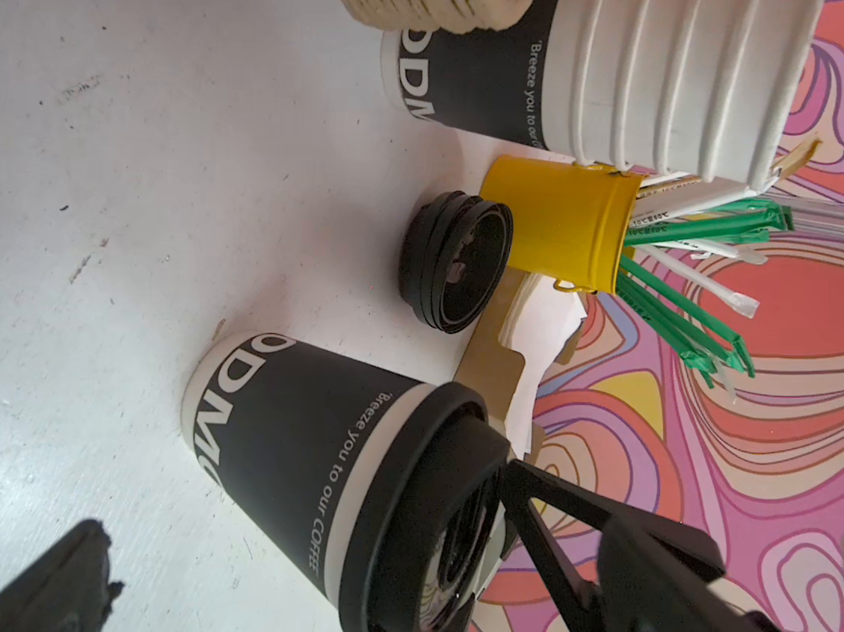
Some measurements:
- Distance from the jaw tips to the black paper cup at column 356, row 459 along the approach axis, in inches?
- About 2.3 inches, forward only.
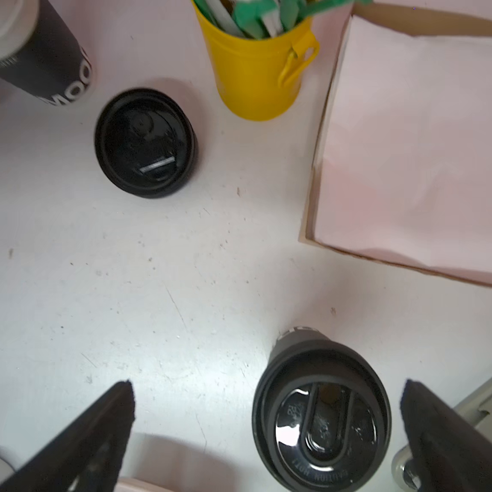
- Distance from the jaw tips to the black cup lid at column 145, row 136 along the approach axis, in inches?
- About 9.1 inches, forward only.
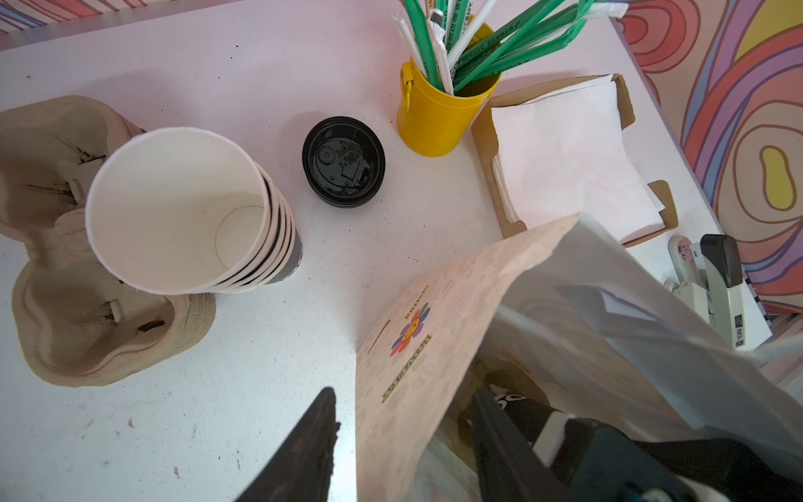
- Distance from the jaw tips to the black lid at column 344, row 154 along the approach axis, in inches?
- About 11.0 inches, forward only.
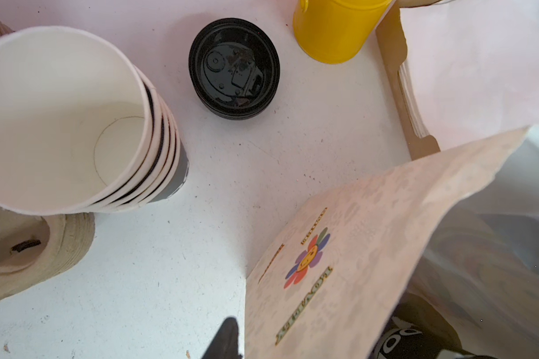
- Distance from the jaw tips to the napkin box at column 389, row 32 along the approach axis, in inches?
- About 12.5 inches, forward only.
